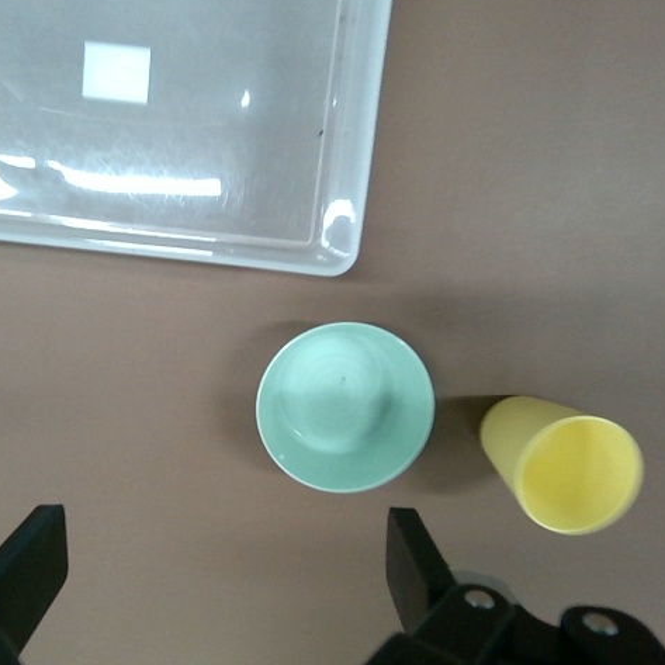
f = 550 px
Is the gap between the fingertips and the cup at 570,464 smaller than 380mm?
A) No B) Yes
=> B
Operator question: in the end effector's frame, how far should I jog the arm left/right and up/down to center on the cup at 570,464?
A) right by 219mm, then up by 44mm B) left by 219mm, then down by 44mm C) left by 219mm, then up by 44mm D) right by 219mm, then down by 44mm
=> D
